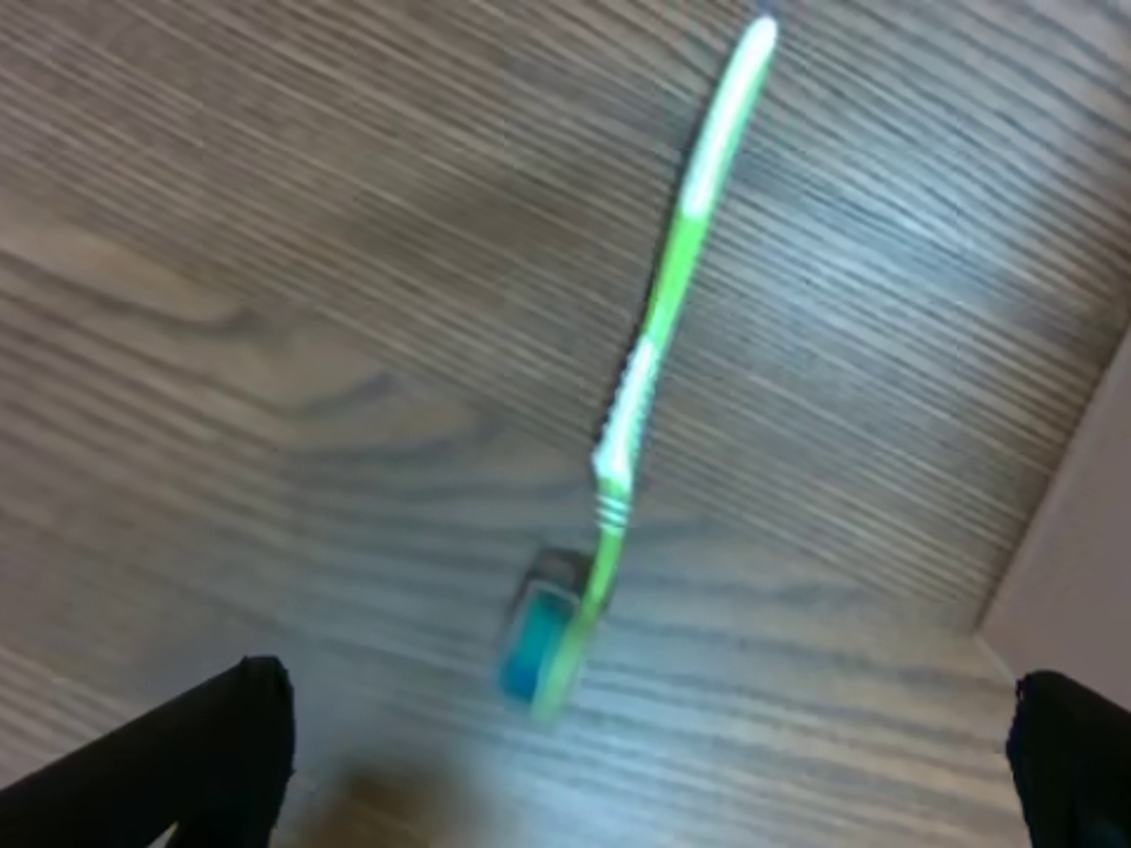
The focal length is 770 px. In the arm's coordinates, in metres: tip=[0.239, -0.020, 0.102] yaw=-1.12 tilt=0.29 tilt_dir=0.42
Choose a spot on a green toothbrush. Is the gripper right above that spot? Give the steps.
Green toothbrush: at (557, 615)
Going straight down, the gripper lands at: (651, 485)
Gap right in the picture ≈ -0.026 m
Gap up in the picture ≈ -0.037 m
Picture right, in the arm's axes = (cos(yaw), sin(yaw)) = (cos(-1.12), sin(-1.12)) = (0.436, -0.900)
Picture up, in the arm's axes = (-sin(yaw), cos(yaw)) = (0.900, 0.436)
Move = gap right · picture right + gap up · picture up = -0.026 · (0.436, -0.900) + (-0.037) · (0.900, 0.436) = (-0.045, 0.007) m
Goal = tip + move = (0.239, -0.020) + (-0.045, 0.007) = (0.194, -0.013) m
Length of the move = √((-0.045)² + 0.007²) = 0.046 m
Lined up (within 0.02 m)? 0.046 ≥ 0.02, so no
